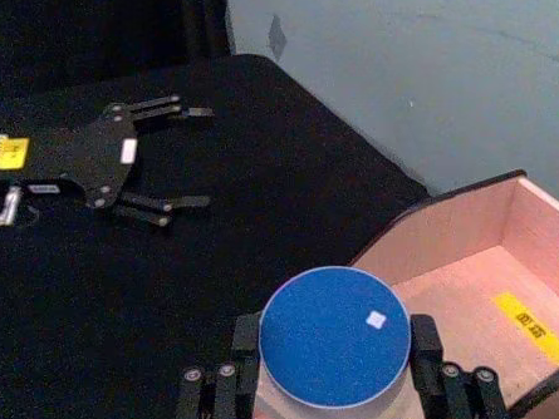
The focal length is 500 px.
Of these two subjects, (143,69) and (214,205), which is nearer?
(214,205)

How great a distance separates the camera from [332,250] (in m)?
0.45

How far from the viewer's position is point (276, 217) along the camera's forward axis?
1.609ft

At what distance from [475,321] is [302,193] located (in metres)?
0.27

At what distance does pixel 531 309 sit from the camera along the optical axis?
27.7 centimetres

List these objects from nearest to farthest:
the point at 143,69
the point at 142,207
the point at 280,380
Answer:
1. the point at 280,380
2. the point at 142,207
3. the point at 143,69

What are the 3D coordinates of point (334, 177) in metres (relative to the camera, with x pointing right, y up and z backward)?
(0.061, 0.035, -0.537)

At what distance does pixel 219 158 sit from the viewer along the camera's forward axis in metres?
0.58

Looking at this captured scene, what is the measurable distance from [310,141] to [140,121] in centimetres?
27.6

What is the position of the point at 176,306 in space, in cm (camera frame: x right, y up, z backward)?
(-8.2, -7.7, -40.8)

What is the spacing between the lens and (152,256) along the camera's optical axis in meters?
0.46

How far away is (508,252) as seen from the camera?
31.2 cm

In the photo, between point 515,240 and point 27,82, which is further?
point 27,82

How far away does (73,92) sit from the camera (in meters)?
0.75

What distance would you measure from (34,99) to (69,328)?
46.5cm

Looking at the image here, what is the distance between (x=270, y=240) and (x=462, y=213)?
214 millimetres

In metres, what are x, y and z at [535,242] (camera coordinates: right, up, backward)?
(0.153, -0.020, -0.286)

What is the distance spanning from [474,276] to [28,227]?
1.350 feet

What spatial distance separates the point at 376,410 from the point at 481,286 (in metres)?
0.17

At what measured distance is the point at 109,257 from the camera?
1.499ft

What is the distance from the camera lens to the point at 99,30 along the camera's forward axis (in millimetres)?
846

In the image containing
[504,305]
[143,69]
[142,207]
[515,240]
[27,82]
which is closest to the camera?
[504,305]

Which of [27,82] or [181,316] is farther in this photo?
[27,82]
